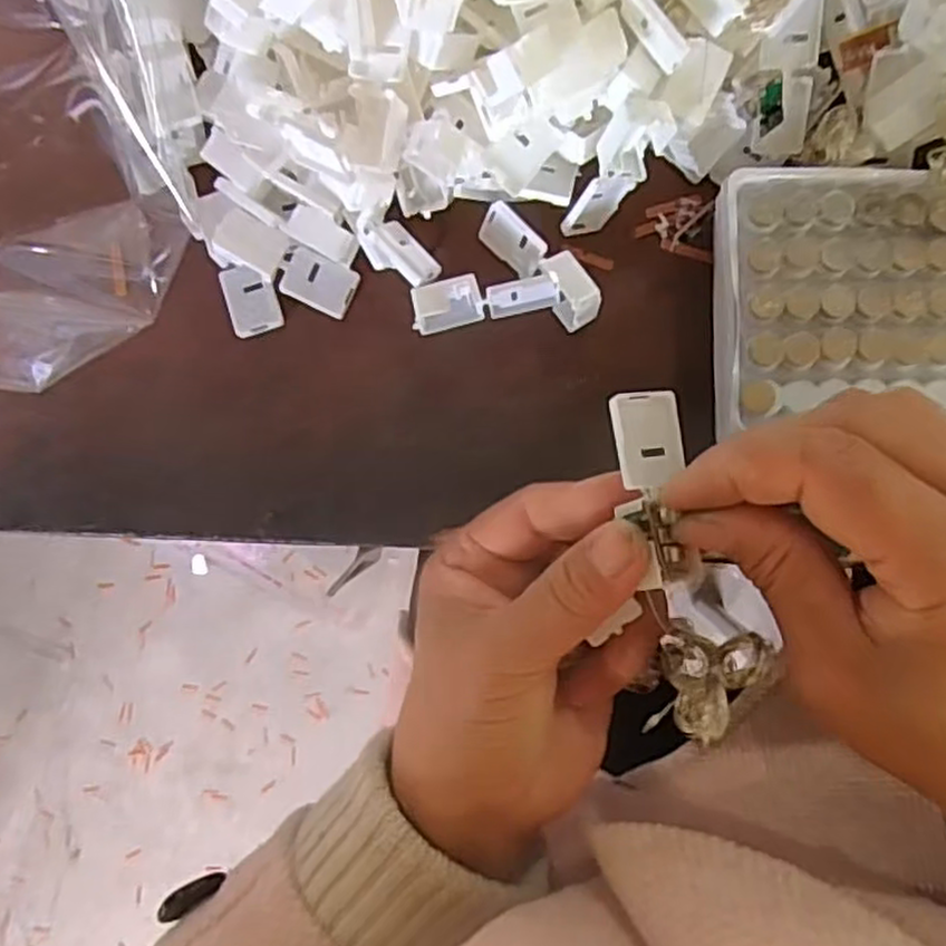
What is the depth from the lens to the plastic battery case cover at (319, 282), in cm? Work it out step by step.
Edges: (282, 266), (353, 299)
Physical span across the view ≈ 3.1 cm
Apparent span = √((353 − 282)² + (299 − 266)²) = 78 px
Focal length ≈ 800 px
Depth = focal length × physical span ÷ apparent span = 800 × 3.1 ÷ 78 = 31.8 cm
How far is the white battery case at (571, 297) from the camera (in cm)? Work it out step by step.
Edges: (546, 258), (590, 323)
Physical span across the view ≈ 2.9 cm
Apparent span = √((590 − 546)² + (323 − 258)²) = 78 px
Depth = focal length × physical span ÷ apparent span = 800 × 2.9 ÷ 78 = 29.7 cm
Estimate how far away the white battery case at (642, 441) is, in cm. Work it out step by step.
Edges: (640, 392), (655, 490)
Physical span across the view ≈ 2.8 cm
Apparent span = √((655 − 640)² + (490 − 392)²) = 99 px
Depth = focal length × physical span ÷ apparent span = 800 × 2.8 ÷ 99 = 22.6 cm
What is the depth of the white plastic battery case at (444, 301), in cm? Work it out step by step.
Edges: (413, 313), (482, 296)
Physical span across the view ≈ 2.7 cm
Apparent span = √((482 − 413)² + (313 − 296)²) = 71 px
Depth = focal length × physical span ÷ apparent span = 800 × 2.7 ÷ 71 = 30.4 cm
